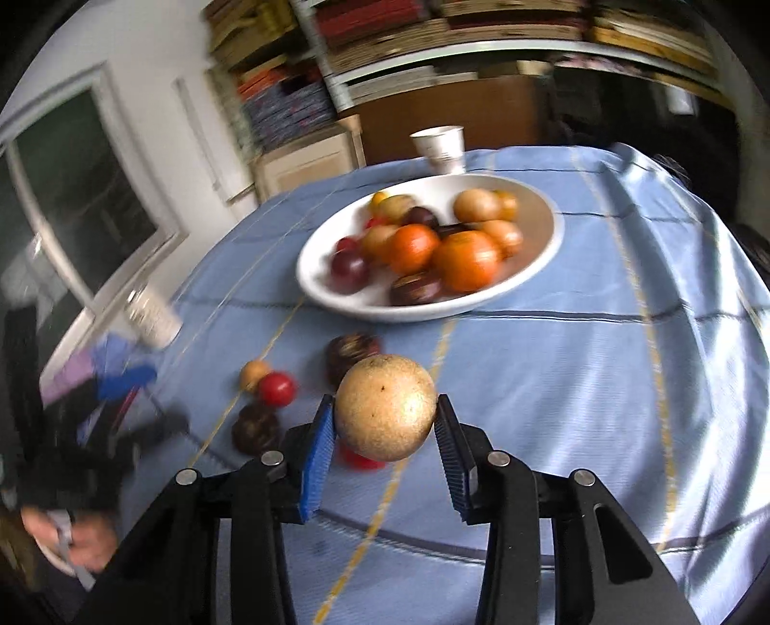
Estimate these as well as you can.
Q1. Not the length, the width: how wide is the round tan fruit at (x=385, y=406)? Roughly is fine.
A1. approx. 4 cm

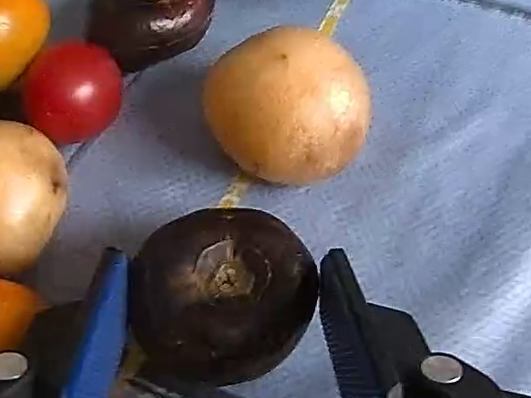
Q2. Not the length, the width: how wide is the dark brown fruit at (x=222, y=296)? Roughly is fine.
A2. approx. 4 cm

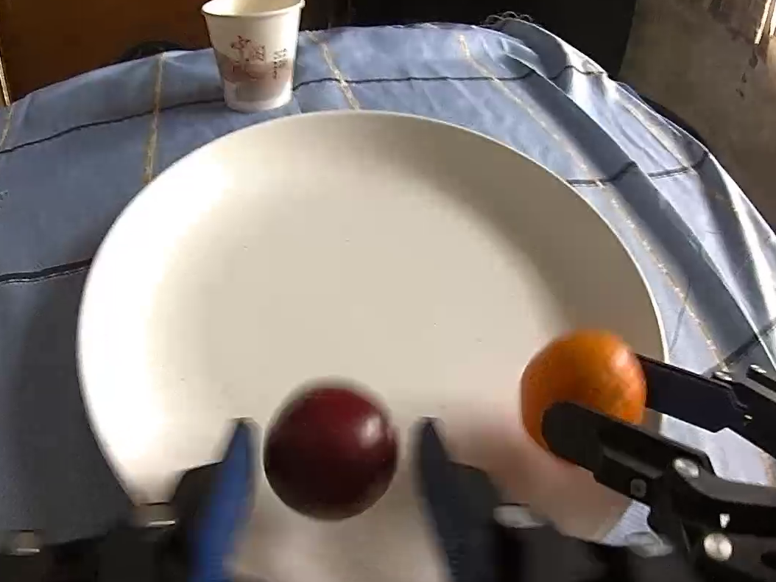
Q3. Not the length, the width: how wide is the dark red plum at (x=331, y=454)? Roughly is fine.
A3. approx. 4 cm

